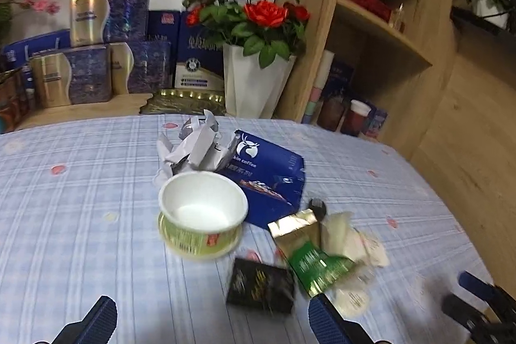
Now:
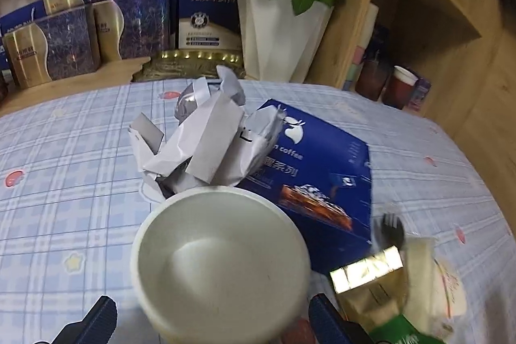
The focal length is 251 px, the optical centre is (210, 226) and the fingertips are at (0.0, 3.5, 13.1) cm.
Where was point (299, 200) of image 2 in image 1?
[250, 187]
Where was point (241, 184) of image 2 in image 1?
[214, 172]
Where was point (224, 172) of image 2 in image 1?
[204, 165]
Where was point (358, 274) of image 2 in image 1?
[286, 225]
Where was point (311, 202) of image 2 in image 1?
[258, 189]
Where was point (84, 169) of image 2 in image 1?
[114, 168]
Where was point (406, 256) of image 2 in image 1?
[326, 221]
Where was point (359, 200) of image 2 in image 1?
[293, 191]
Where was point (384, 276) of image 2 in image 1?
[304, 227]
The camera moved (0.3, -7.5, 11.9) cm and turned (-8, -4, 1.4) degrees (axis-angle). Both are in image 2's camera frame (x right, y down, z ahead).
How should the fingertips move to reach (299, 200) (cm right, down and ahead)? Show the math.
Same point in image 1: (250, 187)
Lens distortion: small
Corrected for the turn = (250, 187) rotated by (8, 4, -1.4) degrees = (268, 148)
Disparity in y = 148 − 200 = -52 px
Pixels from centre = 148 − 226 = -78 px
Depth = (focal length × move down − pixels from centre × move ahead) ÷ disparity = (251 × (-7.5) − (-78) × 11.9) ÷ (-52) = (-1882.5 − (-928.2)) ÷ (-52) = -954.3 ÷ (-52) = 18.4 cm
Right of the camera ≈ 6.8 cm
Down from the camera ≈ -2.0 cm
Offset = (right, down, depth) − fingertips = (6.8, -2.0, 18.4) − (0.0, 3.5, 13.1) = (6.8, -5.5, 5.3) cm
Between the fingers? no
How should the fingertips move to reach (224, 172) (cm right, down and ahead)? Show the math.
Same point in image 1: (204, 165)
Lens distortion: small
Corrected for the turn = (204, 165) rotated by (8, 4, -1.4) degrees = (220, 126)
Disparity in y = 126 − 172 = -46 px
Pixels from centre = 126 − 226 = -100 px
Depth = (focal length × move down − pixels from centre × move ahead) ÷ disparity = (251 × (-7.5) − (-100) × 11.9) ÷ (-46) = (-1882.5 − (-1190)) ÷ (-46) = -692.5 ÷ (-46) = 15.1 cm
Right of the camera = (x − centre x) × depth ÷ focal length = (224 − 210) × 15.1 ÷ 251 = 0.8 cm
Down from the camera = (y − centre y) × depth ÷ focal length = (172 − 226) × 15.1 ÷ 251 = -3.2 cm
Offset = (right, down, depth) − fingertips = (0.8, -3.2, 15.1) − (0.0, 3.5, 13.1) = (0.8, -6.7, 2.0) cm
Between the fingers? no
